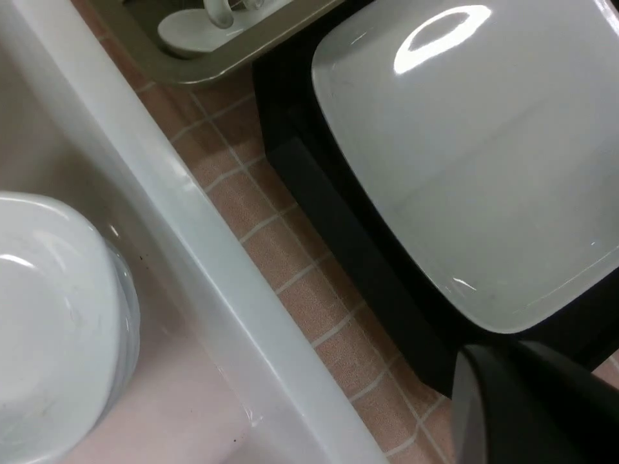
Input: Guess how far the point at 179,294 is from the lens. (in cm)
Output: 33.2 cm
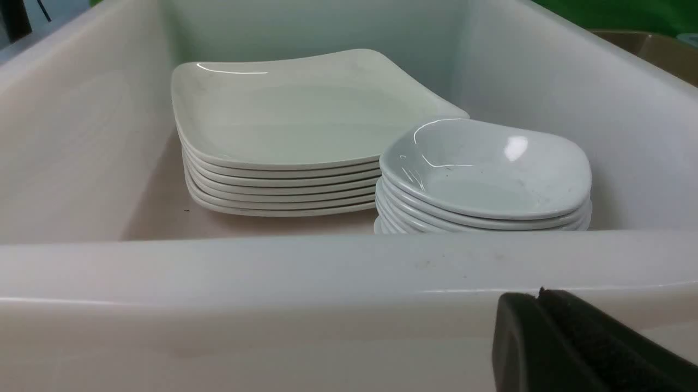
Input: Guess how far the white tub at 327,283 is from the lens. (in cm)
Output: 14.0 cm
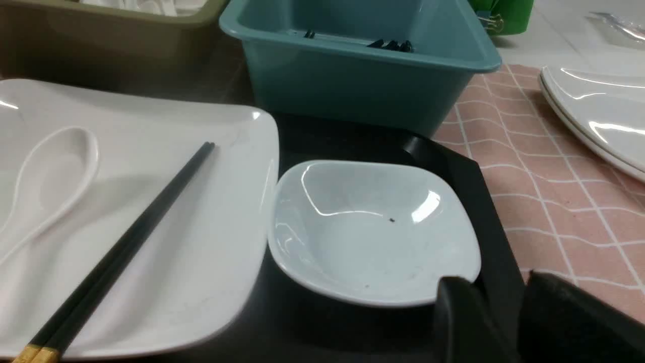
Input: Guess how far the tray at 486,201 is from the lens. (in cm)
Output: 31.8 cm
